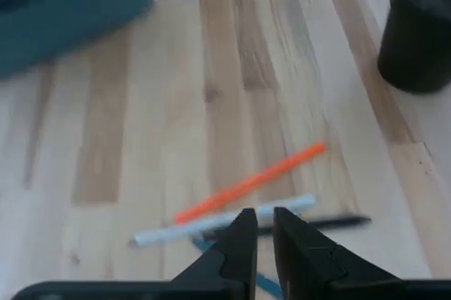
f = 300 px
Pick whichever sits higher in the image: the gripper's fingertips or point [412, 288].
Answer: the gripper's fingertips
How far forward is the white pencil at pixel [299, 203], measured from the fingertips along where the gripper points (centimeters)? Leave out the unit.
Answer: 14.7
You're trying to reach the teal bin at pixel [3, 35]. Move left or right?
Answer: left
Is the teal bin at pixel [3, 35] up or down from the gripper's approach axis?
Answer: up
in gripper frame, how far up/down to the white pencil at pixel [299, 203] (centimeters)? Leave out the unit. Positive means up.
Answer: -7.1
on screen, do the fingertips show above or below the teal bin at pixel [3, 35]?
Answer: below
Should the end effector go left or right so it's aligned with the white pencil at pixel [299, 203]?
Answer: right
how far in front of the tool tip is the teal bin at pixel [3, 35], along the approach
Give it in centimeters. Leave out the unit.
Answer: 23.6
